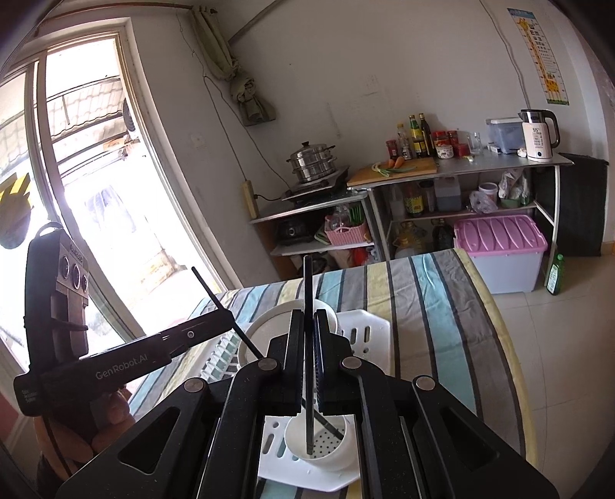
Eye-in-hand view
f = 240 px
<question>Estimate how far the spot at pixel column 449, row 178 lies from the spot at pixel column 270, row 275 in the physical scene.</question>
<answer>49.6 in</answer>
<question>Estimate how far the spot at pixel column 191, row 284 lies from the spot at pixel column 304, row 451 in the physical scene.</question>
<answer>119.0 in</answer>
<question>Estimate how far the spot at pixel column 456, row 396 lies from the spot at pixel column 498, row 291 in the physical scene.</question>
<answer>45.1 in</answer>
